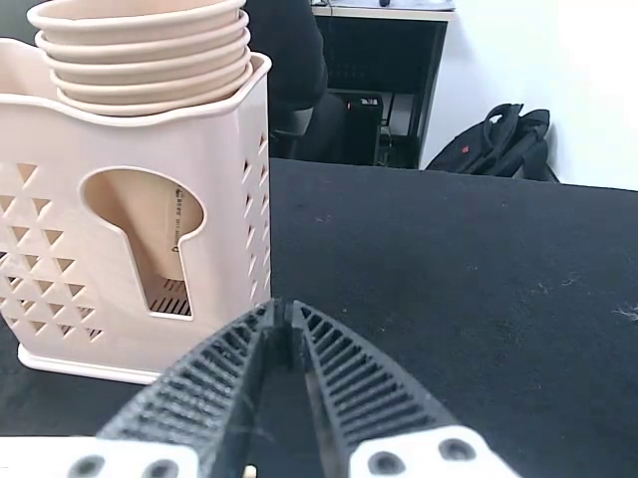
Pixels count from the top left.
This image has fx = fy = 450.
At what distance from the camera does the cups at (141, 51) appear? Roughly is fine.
0.15 m

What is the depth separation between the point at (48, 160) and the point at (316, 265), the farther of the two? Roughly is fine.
0.16 m

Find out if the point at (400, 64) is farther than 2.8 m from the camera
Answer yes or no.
no

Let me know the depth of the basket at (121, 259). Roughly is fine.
0.20 m

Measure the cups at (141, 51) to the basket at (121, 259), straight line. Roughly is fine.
0.09 m

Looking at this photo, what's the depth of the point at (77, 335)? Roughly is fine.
0.24 m

